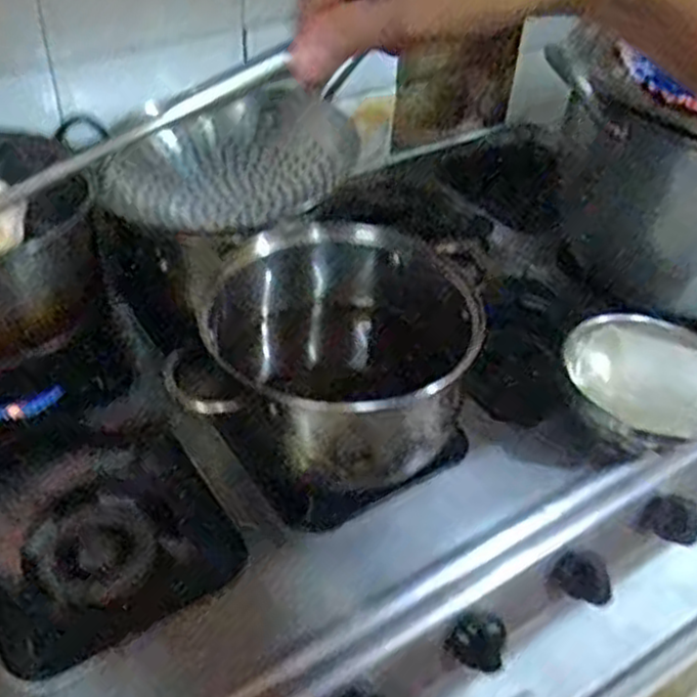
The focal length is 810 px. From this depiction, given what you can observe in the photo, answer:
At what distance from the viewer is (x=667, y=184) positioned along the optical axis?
723 millimetres

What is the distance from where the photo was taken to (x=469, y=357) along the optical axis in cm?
62.4

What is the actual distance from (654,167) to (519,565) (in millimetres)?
363

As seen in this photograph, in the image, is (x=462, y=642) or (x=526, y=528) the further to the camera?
(x=526, y=528)

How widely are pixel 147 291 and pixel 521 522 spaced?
1.252ft

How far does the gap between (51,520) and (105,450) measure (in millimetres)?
72

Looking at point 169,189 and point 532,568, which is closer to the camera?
point 532,568

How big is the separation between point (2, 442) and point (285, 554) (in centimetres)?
25.3

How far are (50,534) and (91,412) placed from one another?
119mm

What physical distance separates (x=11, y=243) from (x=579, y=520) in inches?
19.41

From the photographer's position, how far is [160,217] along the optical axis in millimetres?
770

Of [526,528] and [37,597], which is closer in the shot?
[37,597]

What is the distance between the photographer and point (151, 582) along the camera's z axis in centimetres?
58.9

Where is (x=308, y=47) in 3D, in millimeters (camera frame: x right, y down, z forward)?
(-17, -125, 335)

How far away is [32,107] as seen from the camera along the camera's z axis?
2.458ft

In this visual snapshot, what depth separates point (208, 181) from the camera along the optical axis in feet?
2.639

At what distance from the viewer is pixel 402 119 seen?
1130 millimetres

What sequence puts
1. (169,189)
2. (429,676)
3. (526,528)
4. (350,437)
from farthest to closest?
(169,189) > (526,528) > (429,676) > (350,437)

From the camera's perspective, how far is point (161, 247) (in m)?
0.702

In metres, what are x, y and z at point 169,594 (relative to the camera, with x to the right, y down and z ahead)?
(-0.130, 0.178, 0.585)

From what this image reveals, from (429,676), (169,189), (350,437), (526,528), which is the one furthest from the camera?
(169,189)

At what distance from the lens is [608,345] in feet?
2.173

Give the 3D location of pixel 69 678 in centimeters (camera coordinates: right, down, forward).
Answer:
(-18.5, 21.8, 53.4)
